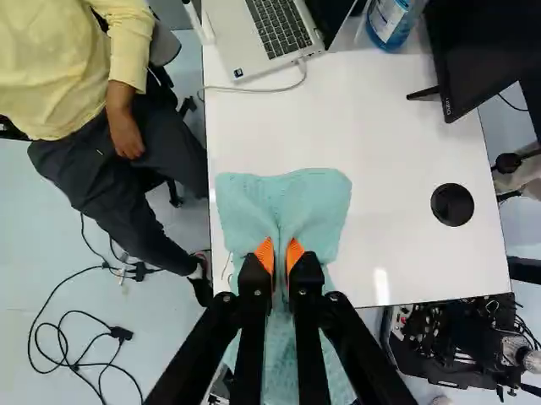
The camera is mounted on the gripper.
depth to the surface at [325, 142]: 16.9 inches
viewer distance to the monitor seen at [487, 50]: 11.5 inches
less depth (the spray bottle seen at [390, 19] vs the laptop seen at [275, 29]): The spray bottle
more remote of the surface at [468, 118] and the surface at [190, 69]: The surface at [190, 69]
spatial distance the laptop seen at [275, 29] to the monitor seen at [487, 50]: 15.6 inches
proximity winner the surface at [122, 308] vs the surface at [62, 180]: The surface at [62, 180]
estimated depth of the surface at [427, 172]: 16.3 inches
